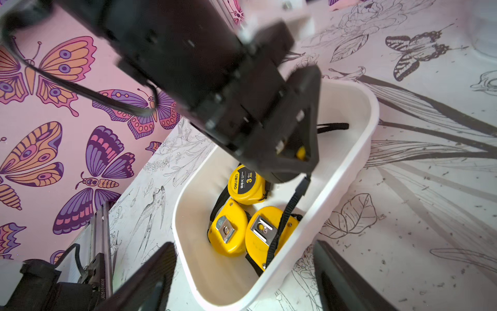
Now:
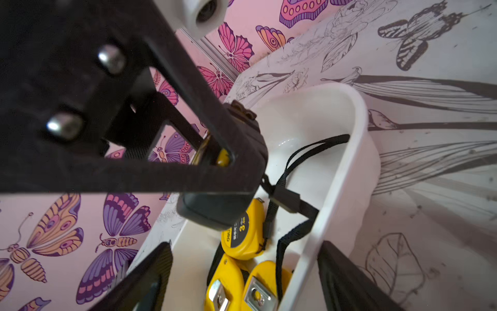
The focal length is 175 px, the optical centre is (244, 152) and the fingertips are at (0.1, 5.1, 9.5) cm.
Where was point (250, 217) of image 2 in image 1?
[257, 174]
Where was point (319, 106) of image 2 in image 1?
[341, 99]
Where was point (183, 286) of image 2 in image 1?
[190, 219]
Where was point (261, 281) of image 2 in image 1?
[265, 218]
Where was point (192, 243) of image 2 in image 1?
[200, 187]
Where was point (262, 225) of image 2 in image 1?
[265, 181]
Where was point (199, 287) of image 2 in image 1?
[202, 221]
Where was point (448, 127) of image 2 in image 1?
[415, 130]
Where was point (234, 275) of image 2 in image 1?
[239, 214]
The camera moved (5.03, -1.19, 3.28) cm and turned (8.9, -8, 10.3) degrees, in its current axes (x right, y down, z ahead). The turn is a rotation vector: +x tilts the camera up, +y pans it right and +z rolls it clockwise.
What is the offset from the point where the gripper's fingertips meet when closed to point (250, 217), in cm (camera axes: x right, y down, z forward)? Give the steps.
In image 1: (257, 174)
Lens distortion: small
Corrected for the turn = (257, 174) rotated by (-8.9, 8, -10.3) degrees = (289, 198)
Parallax in x = 289 - 250 = 39 px
Pixels from centre = 289 - 244 = 45 px
Depth = (focal length · move right - pixels from centre · move ahead) / parallax = (175 · 5.03 - 45 · 3.28) / 39 = (880.25 - 147.6) / 39 = 732.65 / 39 = 18.8 cm
Right of the camera ≈ 0.7 cm
Down from the camera ≈ 6.5 cm
Offset = (right, down, depth) - fingertips = (0.7, 6.5, 18.8) - (0.1, 5.1, 9.5) = (0.6, 1.4, 9.3) cm
Between the fingers? no
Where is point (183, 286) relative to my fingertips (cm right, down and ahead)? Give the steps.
In image 1: (190, 219)
Lens distortion: small
Corrected for the turn = (190, 219) rotated by (-8.9, 8, -10.3) degrees = (228, 257)
Parallax in x = 228 - 183 = 45 px
Pixels from centre = 228 - 244 = -16 px
Depth = (focal length · move right - pixels from centre · move ahead) / parallax = (175 · 5.03 - (-16) · 3.28) / 45 = (880.25 - (-52.48)) / 45 = 932.73 / 45 = 20.7 cm
Right of the camera ≈ -7.2 cm
Down from the camera ≈ 14.8 cm
Offset = (right, down, depth) - fingertips = (-7.2, 14.8, 20.7) - (0.1, 5.1, 9.5) = (-7.3, 9.7, 11.2) cm
Between the fingers? no
